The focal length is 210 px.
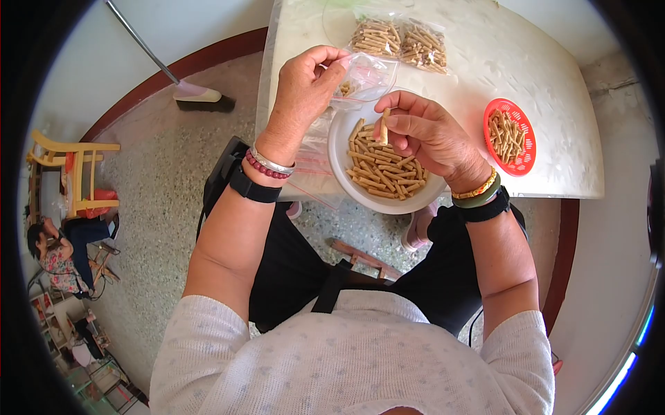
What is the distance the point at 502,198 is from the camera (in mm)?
202

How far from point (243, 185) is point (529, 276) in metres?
0.396

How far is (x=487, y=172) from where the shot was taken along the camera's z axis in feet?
0.644

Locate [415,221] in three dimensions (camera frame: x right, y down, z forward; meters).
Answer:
(0.268, 0.030, 0.738)

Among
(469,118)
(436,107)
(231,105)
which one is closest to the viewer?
(436,107)

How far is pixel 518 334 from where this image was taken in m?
0.153

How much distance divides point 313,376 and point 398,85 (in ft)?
1.519

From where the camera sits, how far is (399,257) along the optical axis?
0.827 metres

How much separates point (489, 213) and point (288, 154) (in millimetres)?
243

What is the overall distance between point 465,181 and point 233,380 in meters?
0.305

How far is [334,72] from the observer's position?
19.1 centimetres

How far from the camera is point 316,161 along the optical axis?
0.361 meters

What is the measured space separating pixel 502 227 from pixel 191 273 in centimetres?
40.1

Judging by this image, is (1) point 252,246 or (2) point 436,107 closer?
(2) point 436,107

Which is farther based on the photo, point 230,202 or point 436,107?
point 230,202

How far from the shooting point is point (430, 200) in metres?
0.299

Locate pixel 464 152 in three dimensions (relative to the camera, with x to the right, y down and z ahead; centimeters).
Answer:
(13.0, -6.3, 19.0)

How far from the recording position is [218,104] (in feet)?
2.328

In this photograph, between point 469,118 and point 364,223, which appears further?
point 364,223

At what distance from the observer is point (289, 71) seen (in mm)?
176

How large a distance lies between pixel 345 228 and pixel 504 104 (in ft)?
2.211

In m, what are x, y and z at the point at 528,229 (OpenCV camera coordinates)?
(1.044, 0.088, 0.837)

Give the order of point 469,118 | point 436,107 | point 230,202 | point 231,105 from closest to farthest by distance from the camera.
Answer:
point 436,107
point 230,202
point 469,118
point 231,105
